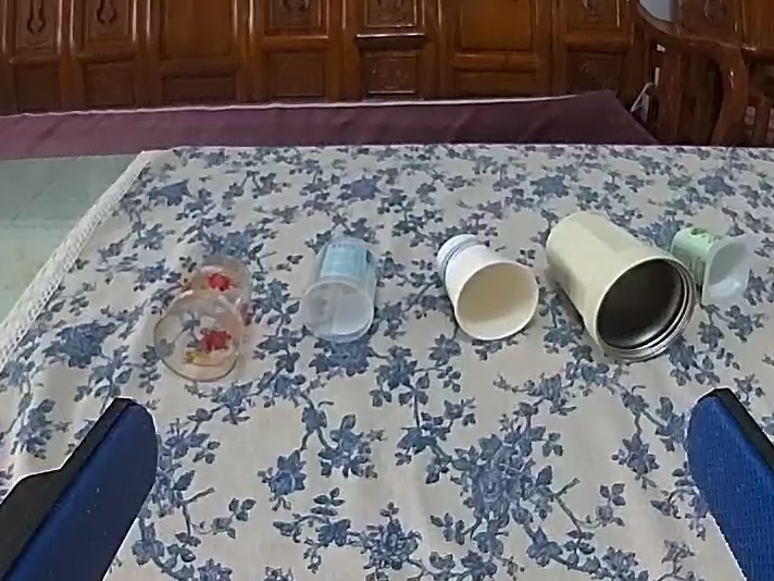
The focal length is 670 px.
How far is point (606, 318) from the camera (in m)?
0.53
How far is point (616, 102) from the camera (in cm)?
147.2
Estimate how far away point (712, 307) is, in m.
0.58
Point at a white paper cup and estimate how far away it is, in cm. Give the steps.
Pixel: (494, 296)
Edges: (450, 298), (527, 269)
Span in pixels = sqrt((527 - 450)^2 + (298 - 269)^2) = 82 px
Physical span: about 6.7 cm
Distance = focal length * physical span / span in pixels = 670 * 6.7 / 82 = 54.7 cm
